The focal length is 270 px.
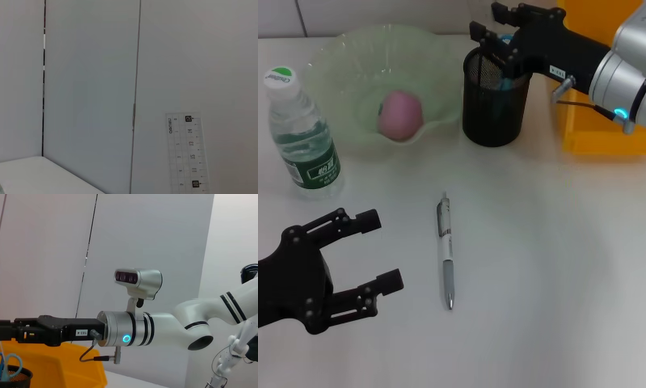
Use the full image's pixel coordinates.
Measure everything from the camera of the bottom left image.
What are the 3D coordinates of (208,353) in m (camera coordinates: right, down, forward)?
(0.701, 0.555, 2.388)

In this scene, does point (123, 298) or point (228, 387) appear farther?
point (228, 387)

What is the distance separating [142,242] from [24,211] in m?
0.41

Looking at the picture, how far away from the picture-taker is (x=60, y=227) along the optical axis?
78.1 centimetres

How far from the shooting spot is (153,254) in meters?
0.91

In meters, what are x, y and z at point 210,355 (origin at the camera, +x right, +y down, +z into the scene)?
(0.715, 0.566, 2.384)

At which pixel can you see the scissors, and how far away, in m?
[3, 363], 0.401 m

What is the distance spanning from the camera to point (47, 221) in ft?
2.35

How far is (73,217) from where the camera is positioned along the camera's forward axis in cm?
83.3

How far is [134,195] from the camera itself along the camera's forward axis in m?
0.94

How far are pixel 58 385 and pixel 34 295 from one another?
0.33 metres

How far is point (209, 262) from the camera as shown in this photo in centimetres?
242.3

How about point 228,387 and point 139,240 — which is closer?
point 139,240

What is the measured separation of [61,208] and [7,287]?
0.956ft

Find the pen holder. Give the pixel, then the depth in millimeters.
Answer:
(8, 386), 343 millimeters

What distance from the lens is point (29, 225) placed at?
65.3cm

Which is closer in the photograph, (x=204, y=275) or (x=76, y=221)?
(x=76, y=221)

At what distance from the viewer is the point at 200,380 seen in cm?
238.0

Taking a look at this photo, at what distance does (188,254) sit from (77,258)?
0.37 meters
